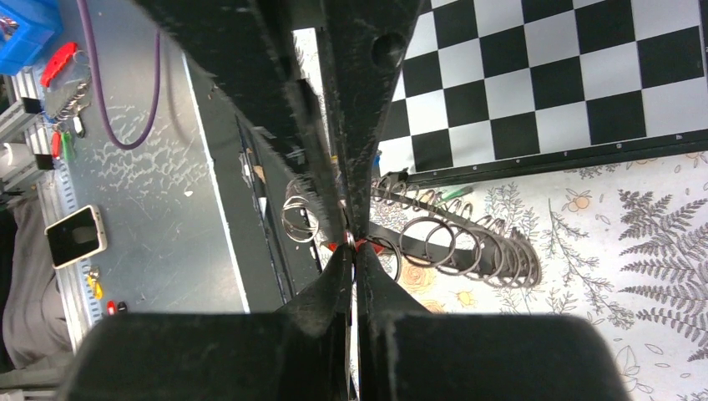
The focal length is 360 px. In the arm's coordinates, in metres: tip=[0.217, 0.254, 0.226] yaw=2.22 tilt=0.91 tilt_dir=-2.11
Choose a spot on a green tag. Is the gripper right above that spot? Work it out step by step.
Green tag: pixel (455, 194)
Where the gripper would land: (457, 211)
Gap right in the picture ≈ -0.002 m
Gap up in the picture ≈ 0.017 m
Picture right, in the arm's axes = (cos(yaw), sin(yaw)) = (cos(2.22), sin(2.22)) = (-0.605, 0.797)
Picture up, in the arm's axes = (-sin(yaw), cos(yaw)) = (-0.797, -0.605)
Move = gap right * picture right + gap up * picture up = -0.002 * (-0.605, 0.797) + 0.017 * (-0.797, -0.605) = (-0.012, -0.012) m
Goal = tip + move = (0.217, 0.254) + (-0.012, -0.012) = (0.205, 0.242) m
Distance to move = sqrt((-0.012)^2 + (-0.012)^2) = 0.017 m
Lined up (within 0.02 m)? 0.017 < 0.02, so yes
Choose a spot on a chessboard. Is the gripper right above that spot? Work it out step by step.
Chessboard: pixel (542, 76)
Where the gripper would land: (457, 211)
Gap right in the picture ≈ 0.070 m
Gap up in the picture ≈ 0.112 m
Picture right, in the arm's axes = (cos(yaw), sin(yaw)) = (cos(2.22), sin(2.22)) = (-0.605, 0.797)
Picture up, in the arm's axes = (-sin(yaw), cos(yaw)) = (-0.797, -0.605)
Move = gap right * picture right + gap up * picture up = 0.070 * (-0.605, 0.797) + 0.112 * (-0.797, -0.605) = (-0.132, -0.012) m
Goal = tip + move = (0.217, 0.254) + (-0.132, -0.012) = (0.085, 0.242) m
Distance to move = sqrt((-0.132)^2 + (-0.012)^2) = 0.133 m
Lined up (within 0.02 m)? 0.133 >= 0.02, so no
